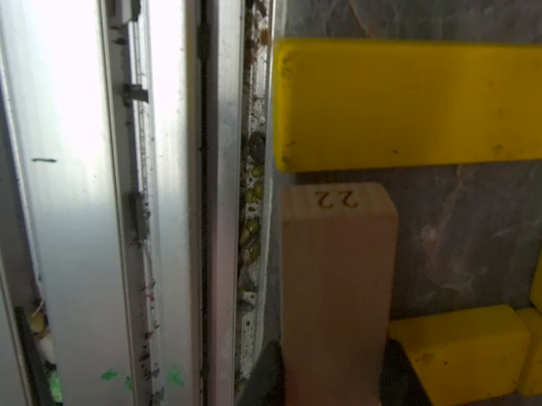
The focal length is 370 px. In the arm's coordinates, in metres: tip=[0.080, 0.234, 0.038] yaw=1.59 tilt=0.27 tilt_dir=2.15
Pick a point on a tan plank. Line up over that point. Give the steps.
Tan plank: at (336, 289)
Where the gripper would land: (329, 366)
Gap right in the image ~ 0.000 m
Gap up in the image ~ 0.025 m
Image right, in the arm's axes = (cos(yaw), sin(yaw)) = (cos(1.59), sin(1.59)) = (-0.019, 1.000)
Image up, in the arm's axes = (-sin(yaw), cos(yaw)) = (-1.000, -0.019)
Move = gap right * image right + gap up * image up = 0.000 * (-0.019, 1.000) + 0.025 * (-1.000, -0.019) = (-0.025, 0.000) m
Goal = tip + move = (0.080, 0.234) + (-0.025, 0.000) = (0.055, 0.234) m
Length of the move = sqrt((-0.025)**2 + 0.000**2) = 0.025 m
Lined up before moving (within 0.02 m)? 0.025 >= 0.02, so no
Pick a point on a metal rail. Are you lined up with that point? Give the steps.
Metal rail: at (171, 118)
Where the gripper would land: (329, 366)
Gap right in the image ~ -0.036 m
Gap up in the image ~ 0.056 m
Image right, in the arm's axes = (cos(yaw), sin(yaw)) = (cos(1.59), sin(1.59)) = (-0.019, 1.000)
Image up, in the arm's axes = (-sin(yaw), cos(yaw)) = (-1.000, -0.019)
Move = gap right * image right + gap up * image up = -0.036 * (-0.019, 1.000) + 0.056 * (-1.000, -0.019) = (-0.055, -0.037) m
Goal = tip + move = (0.080, 0.234) + (-0.055, -0.037) = (0.025, 0.197) m
Length of the move = sqrt((-0.055)**2 + (-0.037)**2) = 0.066 m
Lined up (within 0.02 m)? 0.066 >= 0.02, so no
